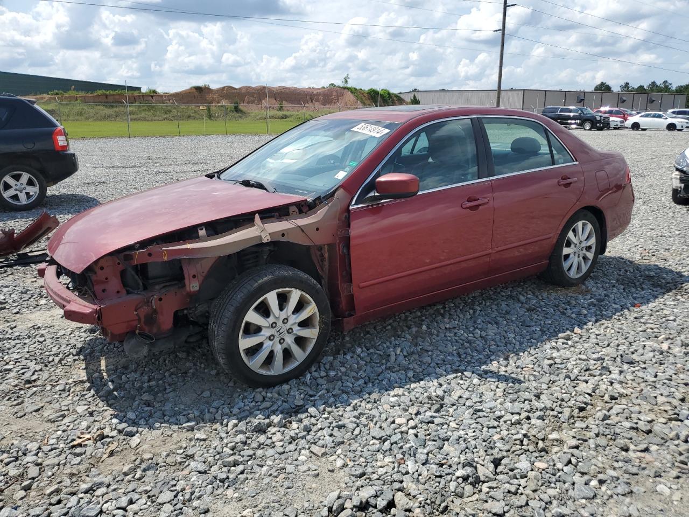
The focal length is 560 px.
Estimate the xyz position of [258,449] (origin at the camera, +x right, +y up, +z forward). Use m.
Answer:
(-0.47, -1.04, 3.02)

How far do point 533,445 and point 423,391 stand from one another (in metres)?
0.77

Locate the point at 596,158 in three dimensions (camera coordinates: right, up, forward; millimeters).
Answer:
(2422, 966, 5355)

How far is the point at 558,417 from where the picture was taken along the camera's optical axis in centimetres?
328

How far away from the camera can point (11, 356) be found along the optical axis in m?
4.02

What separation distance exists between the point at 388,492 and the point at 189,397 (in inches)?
59.0

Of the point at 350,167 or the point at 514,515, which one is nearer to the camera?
the point at 514,515

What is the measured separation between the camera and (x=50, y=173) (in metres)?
9.55

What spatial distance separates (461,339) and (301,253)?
145cm

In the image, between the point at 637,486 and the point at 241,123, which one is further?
the point at 241,123

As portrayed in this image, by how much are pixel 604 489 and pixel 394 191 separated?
6.88 ft

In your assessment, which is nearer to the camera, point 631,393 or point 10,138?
point 631,393

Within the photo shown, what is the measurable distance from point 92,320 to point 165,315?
0.41m

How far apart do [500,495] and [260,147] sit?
3.64 meters

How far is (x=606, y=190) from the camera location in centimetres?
535

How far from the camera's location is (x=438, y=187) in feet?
13.8

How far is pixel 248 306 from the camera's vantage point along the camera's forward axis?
3.39m

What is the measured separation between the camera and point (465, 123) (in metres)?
4.55

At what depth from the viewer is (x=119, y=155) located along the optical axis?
18.4 metres

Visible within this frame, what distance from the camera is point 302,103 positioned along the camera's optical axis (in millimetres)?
72312

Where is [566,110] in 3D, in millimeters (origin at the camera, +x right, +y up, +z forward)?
(14979, 9968, 37531)

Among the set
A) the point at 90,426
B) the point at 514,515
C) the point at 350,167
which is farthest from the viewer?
the point at 350,167

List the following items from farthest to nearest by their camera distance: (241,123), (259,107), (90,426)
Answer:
(259,107) > (241,123) > (90,426)
